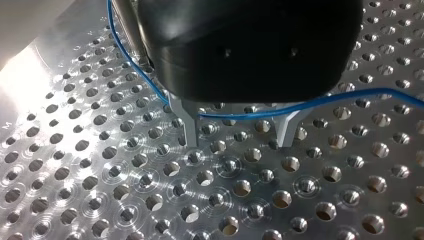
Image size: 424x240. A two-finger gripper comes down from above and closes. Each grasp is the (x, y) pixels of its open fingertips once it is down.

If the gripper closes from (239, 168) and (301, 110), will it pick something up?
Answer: No

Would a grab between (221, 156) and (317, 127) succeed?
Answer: No

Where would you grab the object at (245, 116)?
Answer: [[225, 149], [277, 98]]

